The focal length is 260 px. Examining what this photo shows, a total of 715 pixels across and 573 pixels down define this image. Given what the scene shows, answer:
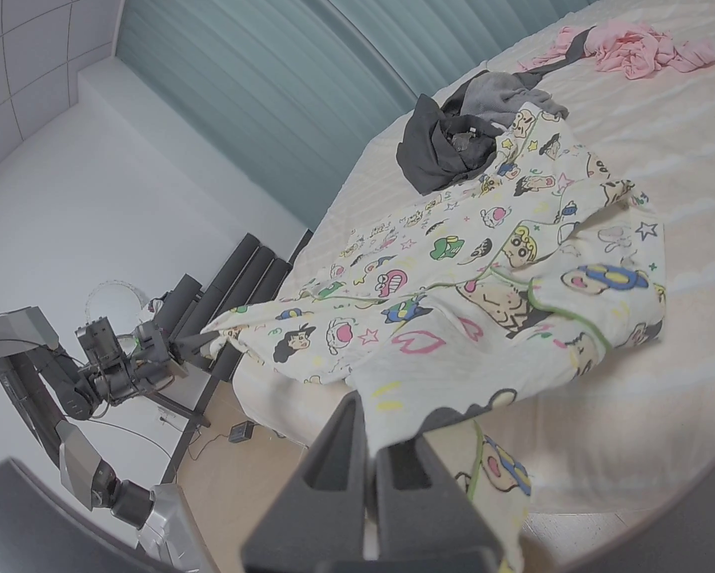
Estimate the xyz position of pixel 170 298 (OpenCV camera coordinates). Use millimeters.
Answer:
(-1412, 120, 1711)

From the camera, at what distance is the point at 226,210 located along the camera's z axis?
2.17 metres

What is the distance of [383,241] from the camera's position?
509 mm

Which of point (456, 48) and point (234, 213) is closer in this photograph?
point (456, 48)

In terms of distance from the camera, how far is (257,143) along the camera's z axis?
1.94 m

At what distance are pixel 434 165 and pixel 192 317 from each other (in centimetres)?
198.6

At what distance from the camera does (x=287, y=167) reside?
2099mm

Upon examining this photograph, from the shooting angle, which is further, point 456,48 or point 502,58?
point 456,48

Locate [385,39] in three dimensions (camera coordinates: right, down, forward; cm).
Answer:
(15.6, -139.3, 107.7)

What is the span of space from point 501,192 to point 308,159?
6.497ft

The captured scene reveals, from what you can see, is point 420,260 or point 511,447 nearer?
point 511,447

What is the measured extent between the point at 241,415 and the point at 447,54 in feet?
8.14

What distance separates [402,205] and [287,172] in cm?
191.4

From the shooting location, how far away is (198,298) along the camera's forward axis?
1888mm

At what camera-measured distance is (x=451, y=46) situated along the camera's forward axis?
1013 mm

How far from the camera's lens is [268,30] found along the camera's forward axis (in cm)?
114.9

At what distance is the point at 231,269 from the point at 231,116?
4.305ft

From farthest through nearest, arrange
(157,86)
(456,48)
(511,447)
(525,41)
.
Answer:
1. (157,86)
2. (456,48)
3. (525,41)
4. (511,447)

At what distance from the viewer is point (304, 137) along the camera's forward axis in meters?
1.81

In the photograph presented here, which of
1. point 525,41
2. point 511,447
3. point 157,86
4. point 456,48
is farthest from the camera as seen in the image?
point 157,86

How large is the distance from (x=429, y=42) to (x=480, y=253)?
4.983ft

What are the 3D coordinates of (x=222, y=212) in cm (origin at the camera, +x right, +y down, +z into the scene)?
(-124.3, -65.4, 214.2)

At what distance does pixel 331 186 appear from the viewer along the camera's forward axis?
2.16 metres
